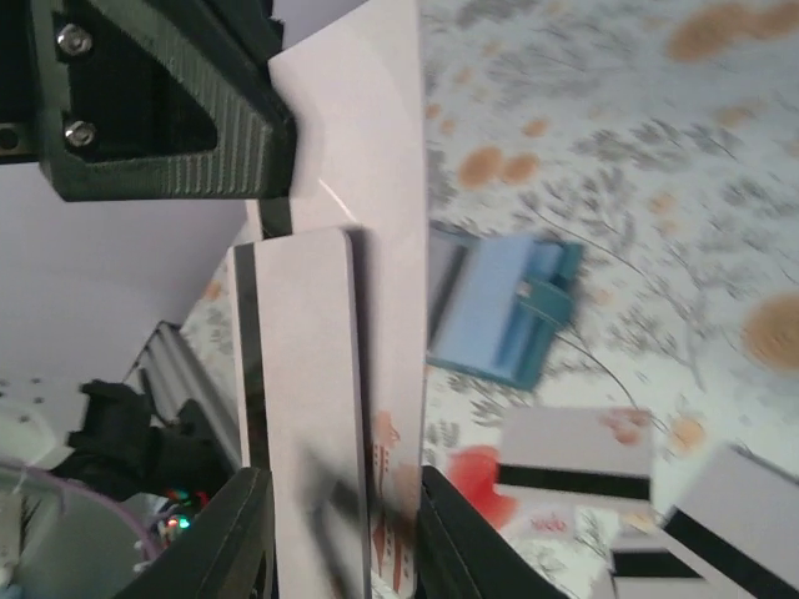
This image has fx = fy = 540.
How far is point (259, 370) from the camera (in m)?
0.116
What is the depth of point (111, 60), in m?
0.125
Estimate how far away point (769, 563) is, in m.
0.221
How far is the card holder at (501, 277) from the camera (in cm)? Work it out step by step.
Actual size: about 10.1 cm
Edge pixels: (486, 378), (507, 236)
Size in the image = sqrt((507 - 486)^2 + (378 - 236)^2) = 144 px
Distance from the camera = focal length * actual size / size in the image = 540 * 10.1 / 144 = 37.9 cm
